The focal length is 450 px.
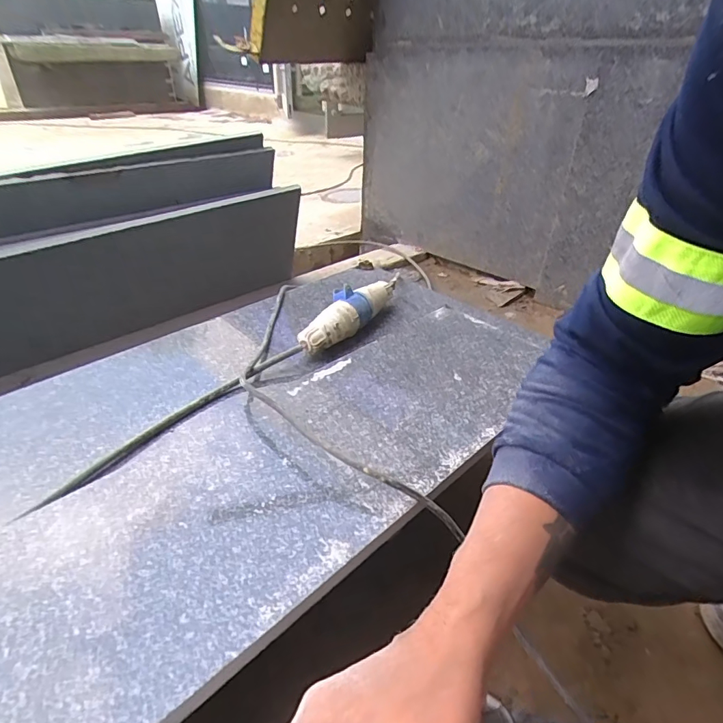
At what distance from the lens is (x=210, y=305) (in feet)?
3.785

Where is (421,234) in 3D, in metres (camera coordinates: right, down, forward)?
(0.201, -0.424, 1.483)

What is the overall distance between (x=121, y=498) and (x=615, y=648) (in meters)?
0.546

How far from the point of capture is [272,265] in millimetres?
1199

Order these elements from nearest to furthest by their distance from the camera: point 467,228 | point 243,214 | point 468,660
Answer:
point 468,660
point 243,214
point 467,228

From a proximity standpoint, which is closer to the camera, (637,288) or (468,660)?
(468,660)

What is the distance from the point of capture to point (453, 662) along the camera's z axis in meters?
0.219

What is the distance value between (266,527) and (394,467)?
0.129 m

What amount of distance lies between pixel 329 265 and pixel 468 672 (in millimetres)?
1211

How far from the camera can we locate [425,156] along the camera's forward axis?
1.380 metres

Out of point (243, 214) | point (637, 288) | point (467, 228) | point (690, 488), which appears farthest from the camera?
point (467, 228)

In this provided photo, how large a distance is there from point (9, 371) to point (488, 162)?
1.248 meters

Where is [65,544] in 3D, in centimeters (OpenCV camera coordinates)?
(-23.1, 14.3, 34.8)

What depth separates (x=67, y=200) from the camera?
2.708 ft

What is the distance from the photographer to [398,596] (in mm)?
546

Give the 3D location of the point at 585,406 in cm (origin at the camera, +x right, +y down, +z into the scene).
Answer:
(15.0, 3.0, 29.7)

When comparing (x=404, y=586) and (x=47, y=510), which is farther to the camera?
(x=404, y=586)

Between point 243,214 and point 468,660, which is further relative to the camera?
point 243,214

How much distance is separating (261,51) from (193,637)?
165.2 centimetres

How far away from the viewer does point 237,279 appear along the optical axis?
3.807 ft

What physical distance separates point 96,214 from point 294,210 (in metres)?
0.424

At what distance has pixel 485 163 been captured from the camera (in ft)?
4.098

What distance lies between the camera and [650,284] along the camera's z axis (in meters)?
0.262
